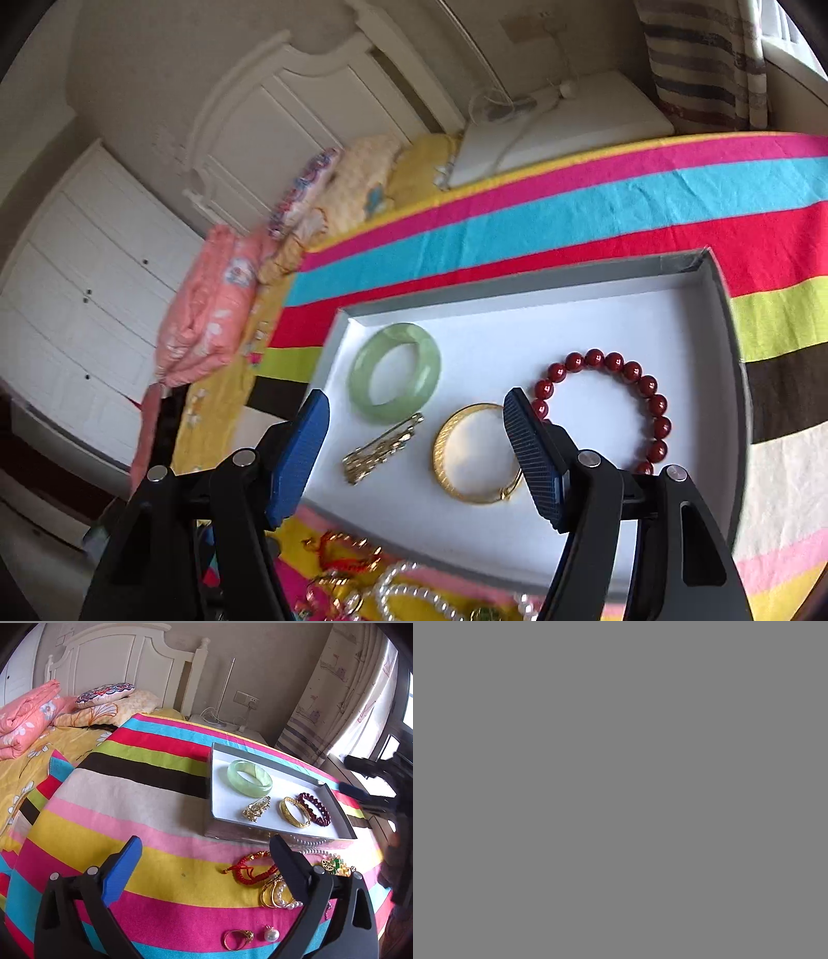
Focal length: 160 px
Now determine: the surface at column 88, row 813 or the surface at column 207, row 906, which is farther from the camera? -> The surface at column 88, row 813.
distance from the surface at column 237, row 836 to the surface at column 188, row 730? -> ~11.2 inches.
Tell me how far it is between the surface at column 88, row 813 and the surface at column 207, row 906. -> ~5.9 inches.
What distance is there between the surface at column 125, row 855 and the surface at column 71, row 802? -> ~4.9 inches.
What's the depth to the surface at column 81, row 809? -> ~5.4 inches.
